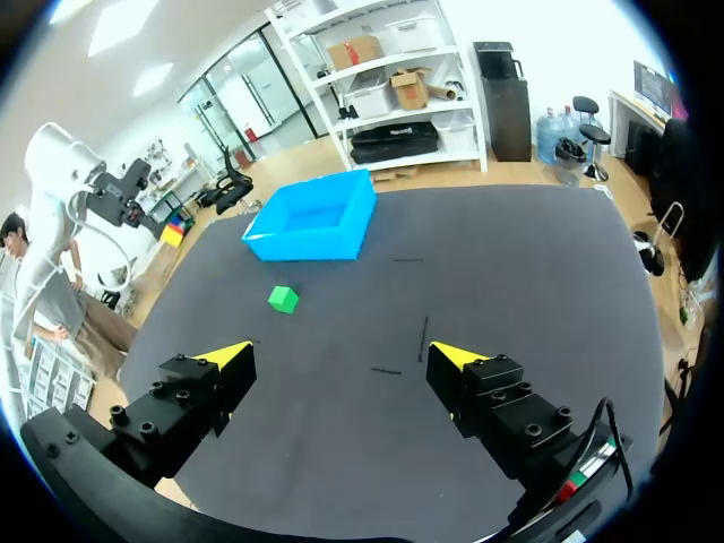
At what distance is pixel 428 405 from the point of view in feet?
0.681

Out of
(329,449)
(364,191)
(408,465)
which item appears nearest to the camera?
(408,465)

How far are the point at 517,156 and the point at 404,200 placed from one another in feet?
5.619

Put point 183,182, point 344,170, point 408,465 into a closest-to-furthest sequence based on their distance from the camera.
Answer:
point 408,465, point 344,170, point 183,182

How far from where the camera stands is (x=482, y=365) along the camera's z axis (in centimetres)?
7.2

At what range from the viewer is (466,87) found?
1.221 m

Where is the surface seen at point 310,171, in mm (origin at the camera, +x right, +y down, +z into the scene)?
(-431, -1035, 2535)

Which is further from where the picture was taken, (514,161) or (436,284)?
(514,161)

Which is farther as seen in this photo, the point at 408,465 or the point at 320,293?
the point at 320,293

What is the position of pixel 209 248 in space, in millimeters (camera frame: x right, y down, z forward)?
(-425, -46, 646)

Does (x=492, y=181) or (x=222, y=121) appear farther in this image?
(x=222, y=121)

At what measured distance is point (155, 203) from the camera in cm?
326.4

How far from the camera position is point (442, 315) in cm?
26.9

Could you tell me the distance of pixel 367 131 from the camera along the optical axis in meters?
1.841

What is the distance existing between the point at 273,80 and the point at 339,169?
222.7cm

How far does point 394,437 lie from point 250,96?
4.397m

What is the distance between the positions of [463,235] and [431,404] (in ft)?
0.796

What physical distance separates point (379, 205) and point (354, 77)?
1669mm

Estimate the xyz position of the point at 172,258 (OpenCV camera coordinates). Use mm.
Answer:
(-2582, -73, 2822)

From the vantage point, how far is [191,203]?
3.707 meters

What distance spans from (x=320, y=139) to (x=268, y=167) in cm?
91.0

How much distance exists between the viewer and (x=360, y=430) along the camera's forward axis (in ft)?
0.703

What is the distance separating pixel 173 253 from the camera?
2845mm
